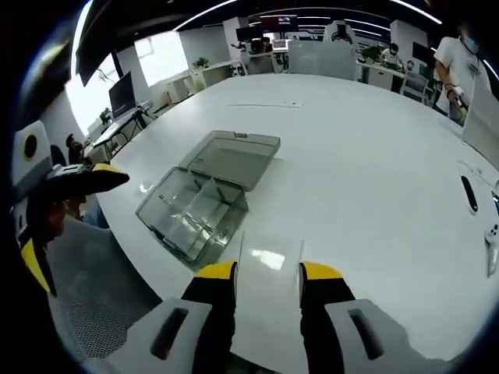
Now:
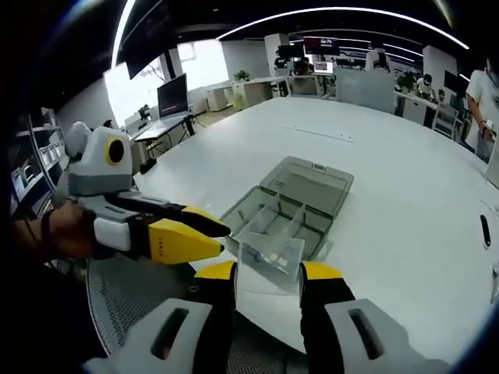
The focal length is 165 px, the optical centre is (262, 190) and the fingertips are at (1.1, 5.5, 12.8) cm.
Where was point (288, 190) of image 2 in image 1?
[209, 166]
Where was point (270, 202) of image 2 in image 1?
[189, 182]
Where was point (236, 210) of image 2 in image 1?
[156, 195]
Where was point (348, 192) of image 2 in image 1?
[273, 156]
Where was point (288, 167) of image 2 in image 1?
[215, 143]
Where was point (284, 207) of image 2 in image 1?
[201, 184]
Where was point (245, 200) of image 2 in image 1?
[164, 183]
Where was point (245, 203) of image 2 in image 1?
[164, 187]
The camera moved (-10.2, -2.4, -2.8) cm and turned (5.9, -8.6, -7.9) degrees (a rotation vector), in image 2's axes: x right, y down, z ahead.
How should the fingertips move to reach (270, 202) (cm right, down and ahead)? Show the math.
In image 1: (189, 182)
Lens distortion: too large to triangulate
Depth by eye ~ 27.9 cm
Right of the camera ~ 1.5 cm
Down from the camera ~ 2.2 cm
Offset = (right, down, depth) - fingertips = (1.5, 2.2, 27.9) - (1.1, 5.5, 12.8) = (0.4, -3.3, 15.1) cm
Between the fingers? no
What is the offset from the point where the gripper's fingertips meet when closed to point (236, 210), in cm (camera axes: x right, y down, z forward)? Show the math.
In image 1: (156, 195)
Lens distortion: too large to triangulate
Depth by eye ~ 30.0 cm
Right of the camera ~ -4.7 cm
Down from the camera ~ 3.8 cm
Offset = (right, down, depth) - fingertips = (-4.7, 3.8, 30.0) - (1.1, 5.5, 12.8) = (-5.8, -1.7, 17.2) cm
Between the fingers? no
